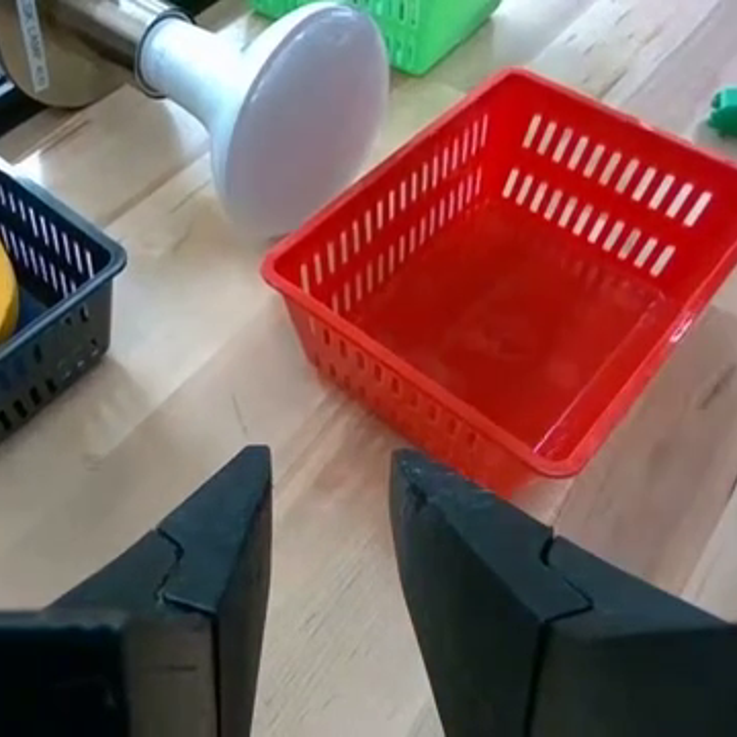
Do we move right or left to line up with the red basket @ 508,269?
right
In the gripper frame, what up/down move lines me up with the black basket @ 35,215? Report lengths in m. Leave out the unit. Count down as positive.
-0.026
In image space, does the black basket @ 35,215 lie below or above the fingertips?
above
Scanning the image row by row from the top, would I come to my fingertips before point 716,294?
no
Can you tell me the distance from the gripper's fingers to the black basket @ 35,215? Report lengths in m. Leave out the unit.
0.191
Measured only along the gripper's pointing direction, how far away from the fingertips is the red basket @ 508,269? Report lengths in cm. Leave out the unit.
19.1
